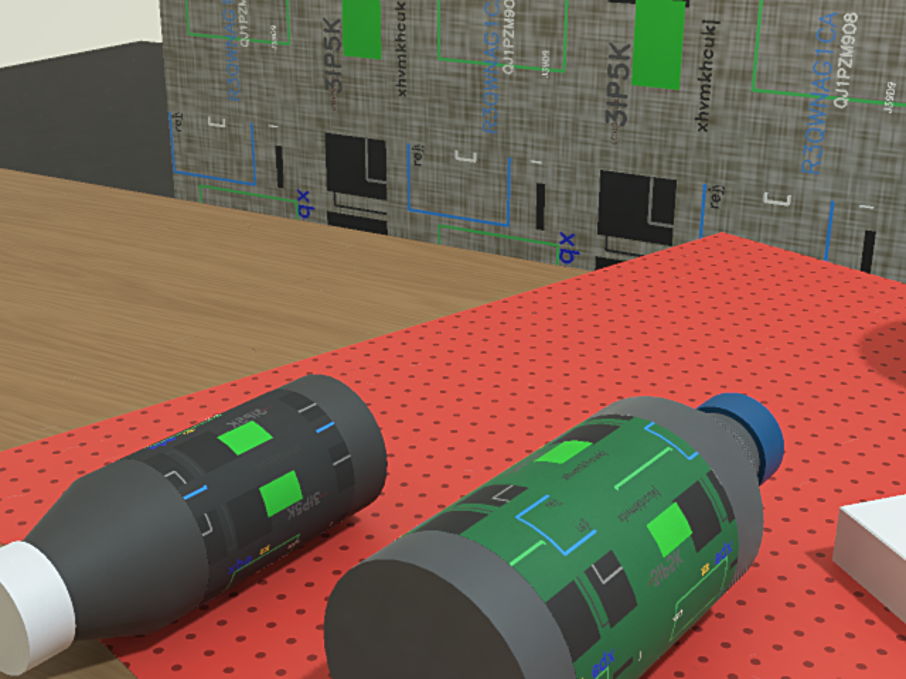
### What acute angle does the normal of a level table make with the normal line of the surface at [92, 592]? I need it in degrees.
76

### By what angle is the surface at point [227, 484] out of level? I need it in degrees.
46

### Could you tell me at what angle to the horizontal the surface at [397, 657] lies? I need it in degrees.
90

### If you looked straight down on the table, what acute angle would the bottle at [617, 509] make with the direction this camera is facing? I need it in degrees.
38

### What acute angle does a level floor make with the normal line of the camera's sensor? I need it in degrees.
22

